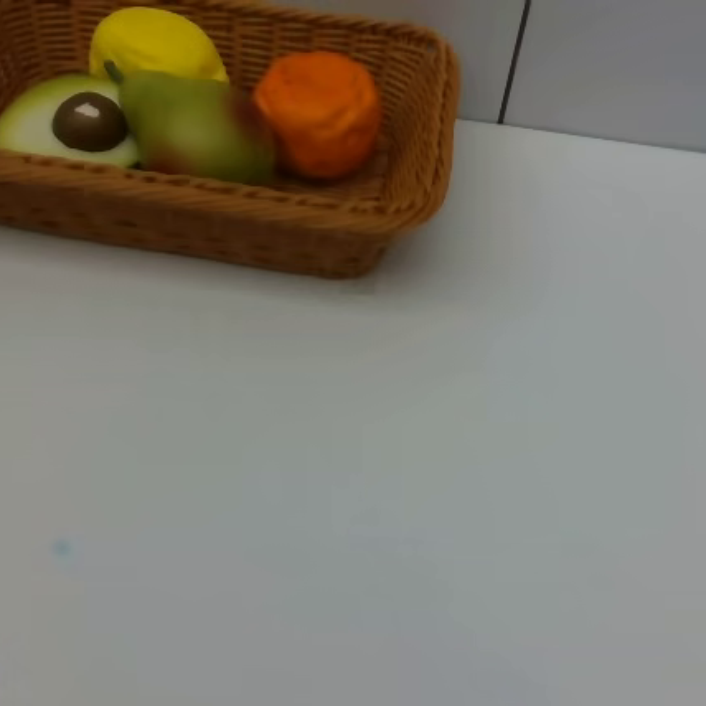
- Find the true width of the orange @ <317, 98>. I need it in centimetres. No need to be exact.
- Around 6 centimetres across.
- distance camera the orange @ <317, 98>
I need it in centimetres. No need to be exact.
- About 55 centimetres.
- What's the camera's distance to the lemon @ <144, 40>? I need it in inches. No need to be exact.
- Close to 22 inches.
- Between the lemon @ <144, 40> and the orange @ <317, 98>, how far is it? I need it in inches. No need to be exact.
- Roughly 4 inches in a straight line.
